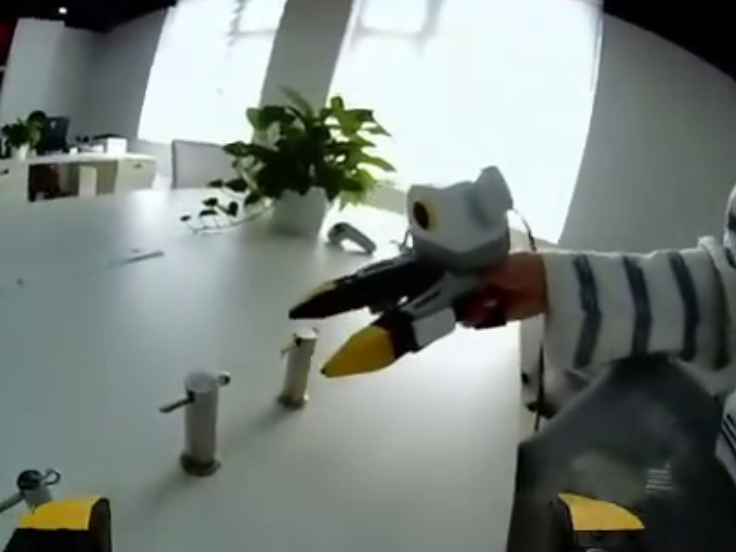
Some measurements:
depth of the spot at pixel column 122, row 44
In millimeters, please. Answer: 3596 mm
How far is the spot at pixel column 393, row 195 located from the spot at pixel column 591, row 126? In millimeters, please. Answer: 1437 mm
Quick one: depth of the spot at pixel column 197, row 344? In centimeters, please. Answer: 34.8 cm
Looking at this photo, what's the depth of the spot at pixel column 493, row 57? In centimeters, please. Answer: 219.9 cm
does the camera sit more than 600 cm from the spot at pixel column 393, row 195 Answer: no
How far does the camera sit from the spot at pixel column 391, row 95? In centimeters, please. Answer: 251.3 cm
